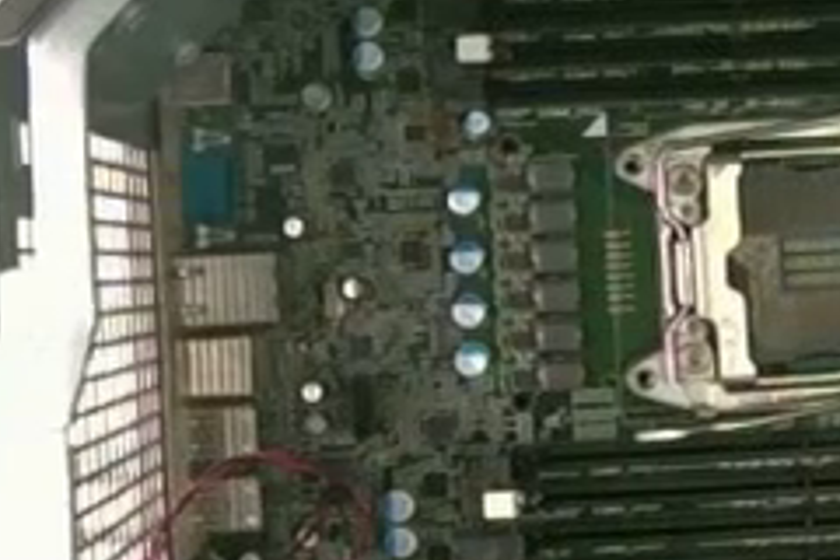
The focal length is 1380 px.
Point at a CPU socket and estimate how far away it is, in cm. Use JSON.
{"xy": [820, 239], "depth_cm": 35.9}
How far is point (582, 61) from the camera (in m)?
0.36
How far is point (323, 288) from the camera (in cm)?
35.8
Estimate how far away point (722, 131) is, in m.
0.36
